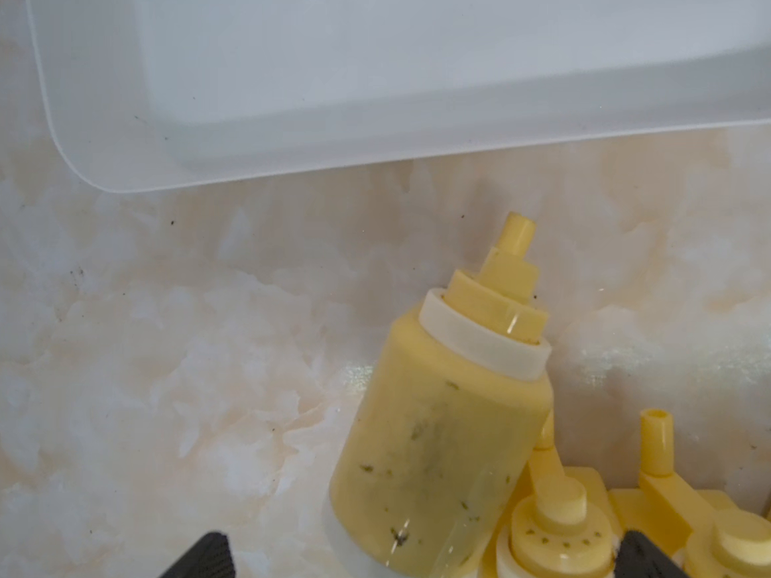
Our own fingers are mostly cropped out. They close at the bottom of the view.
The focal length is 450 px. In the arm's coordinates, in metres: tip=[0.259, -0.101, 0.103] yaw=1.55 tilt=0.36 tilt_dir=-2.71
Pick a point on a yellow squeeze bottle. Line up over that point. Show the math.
Yellow squeeze bottle: pixel (435, 455)
Where the gripper would land: (432, 535)
Error right in the image ≈ 0.001 m
Error up in the image ≈ 0.018 m
Image right, in the arm's axes = (cos(yaw), sin(yaw)) = (cos(1.55), sin(1.55)) = (0.021, 1.000)
Image up, in the arm's axes = (-sin(yaw), cos(yaw)) = (-1.000, 0.021)
Move = error right * image right + error up * image up = 0.001 * (0.021, 1.000) + 0.018 * (-1.000, 0.021) = (-0.018, 0.001) m
Goal = tip + move = (0.259, -0.101) + (-0.018, 0.001) = (0.241, -0.100) m
Distance to move = sqrt((-0.018)^2 + 0.001^2) = 0.018 m
Lined up before moving (within 0.02 m)? 0.018 < 0.02, so yes
